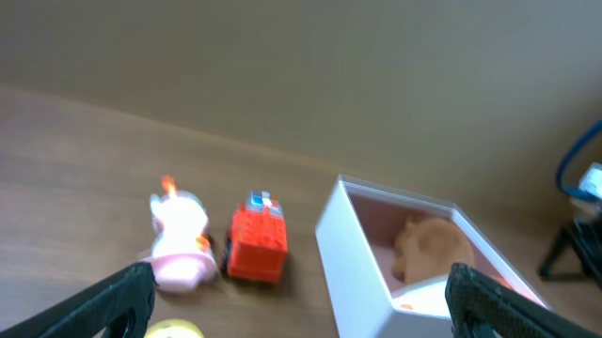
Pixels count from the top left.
I'm aiming for the brown plush toy: left or right from here?
A: right
B: left
Answer:
A
How far must you still advance to be level with the brown plush toy?
A: 81 millimetres
B: 227 millimetres
C: 136 millimetres
D: 48 millimetres
Answer:
B
